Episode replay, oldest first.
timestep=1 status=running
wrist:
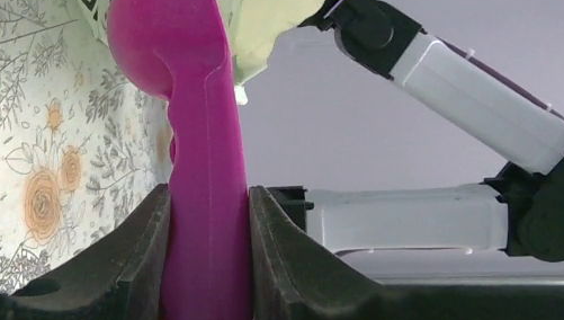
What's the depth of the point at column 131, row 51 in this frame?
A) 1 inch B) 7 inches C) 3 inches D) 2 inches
B
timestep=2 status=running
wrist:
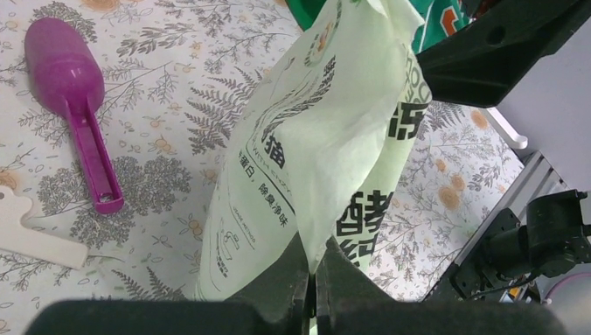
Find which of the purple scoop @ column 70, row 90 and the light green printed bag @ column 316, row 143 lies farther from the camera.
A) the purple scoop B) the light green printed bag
A
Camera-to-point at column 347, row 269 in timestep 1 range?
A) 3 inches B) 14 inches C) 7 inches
A
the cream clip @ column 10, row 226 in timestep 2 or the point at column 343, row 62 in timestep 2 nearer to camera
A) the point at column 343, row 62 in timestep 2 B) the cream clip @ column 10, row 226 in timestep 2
A
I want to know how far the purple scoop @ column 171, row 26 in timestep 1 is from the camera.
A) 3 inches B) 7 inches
B
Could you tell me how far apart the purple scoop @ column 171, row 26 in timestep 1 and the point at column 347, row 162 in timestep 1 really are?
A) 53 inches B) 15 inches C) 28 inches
C
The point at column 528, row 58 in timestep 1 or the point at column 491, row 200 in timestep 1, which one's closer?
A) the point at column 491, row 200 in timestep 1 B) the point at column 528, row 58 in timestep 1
A
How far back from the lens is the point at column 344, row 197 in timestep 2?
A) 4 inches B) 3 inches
A
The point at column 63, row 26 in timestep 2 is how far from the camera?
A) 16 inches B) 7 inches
A
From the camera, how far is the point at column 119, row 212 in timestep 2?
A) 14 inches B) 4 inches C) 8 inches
A
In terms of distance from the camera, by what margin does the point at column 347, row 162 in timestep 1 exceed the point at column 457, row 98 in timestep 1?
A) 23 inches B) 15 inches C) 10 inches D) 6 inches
B
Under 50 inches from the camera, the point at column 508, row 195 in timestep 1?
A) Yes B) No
A
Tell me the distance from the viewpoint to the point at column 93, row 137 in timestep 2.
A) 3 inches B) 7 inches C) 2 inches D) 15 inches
D
